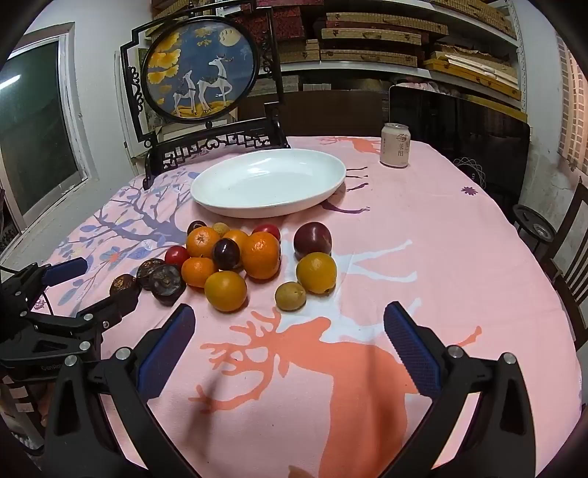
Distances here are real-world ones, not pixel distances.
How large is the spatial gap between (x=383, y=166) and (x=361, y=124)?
2.600 feet

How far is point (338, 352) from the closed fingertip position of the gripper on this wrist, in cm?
6.3

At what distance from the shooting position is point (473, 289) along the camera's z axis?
0.562ft

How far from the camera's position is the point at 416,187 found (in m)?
0.347

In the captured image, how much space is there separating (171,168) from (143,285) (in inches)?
17.80

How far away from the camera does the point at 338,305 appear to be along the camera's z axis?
0.618ft

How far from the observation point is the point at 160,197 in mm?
420

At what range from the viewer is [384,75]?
3.128 feet

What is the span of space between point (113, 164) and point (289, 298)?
1507mm

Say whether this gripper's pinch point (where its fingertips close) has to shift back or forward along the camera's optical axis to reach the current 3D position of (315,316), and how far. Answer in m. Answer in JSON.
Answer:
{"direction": "forward", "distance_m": 0.053}

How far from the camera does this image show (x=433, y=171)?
1.323ft

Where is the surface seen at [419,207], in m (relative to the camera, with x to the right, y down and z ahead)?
(0.193, -0.049, 0.298)

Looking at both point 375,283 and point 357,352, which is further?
point 375,283

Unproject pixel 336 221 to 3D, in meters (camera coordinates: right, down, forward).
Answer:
(0.058, -0.024, 0.290)

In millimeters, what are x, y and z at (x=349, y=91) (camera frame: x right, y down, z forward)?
(308, -785, 976)

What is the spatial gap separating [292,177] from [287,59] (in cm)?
101.8

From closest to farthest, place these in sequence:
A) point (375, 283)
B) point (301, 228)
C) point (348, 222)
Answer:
point (375, 283), point (301, 228), point (348, 222)

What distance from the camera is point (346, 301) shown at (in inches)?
7.51

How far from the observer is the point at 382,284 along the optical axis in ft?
0.655

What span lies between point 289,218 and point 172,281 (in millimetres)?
168

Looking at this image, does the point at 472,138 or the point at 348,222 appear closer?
the point at 348,222

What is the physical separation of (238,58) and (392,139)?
16.64 inches

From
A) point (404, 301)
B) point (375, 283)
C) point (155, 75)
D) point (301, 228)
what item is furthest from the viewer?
point (155, 75)

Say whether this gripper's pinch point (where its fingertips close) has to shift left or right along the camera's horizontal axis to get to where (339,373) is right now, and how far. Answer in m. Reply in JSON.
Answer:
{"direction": "right", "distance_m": 0.033}

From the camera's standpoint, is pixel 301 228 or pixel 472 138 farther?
pixel 472 138

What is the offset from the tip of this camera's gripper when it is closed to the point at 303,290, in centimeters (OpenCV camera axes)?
(0.9, 0.5, 5.8)

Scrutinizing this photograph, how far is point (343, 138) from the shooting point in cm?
62.1
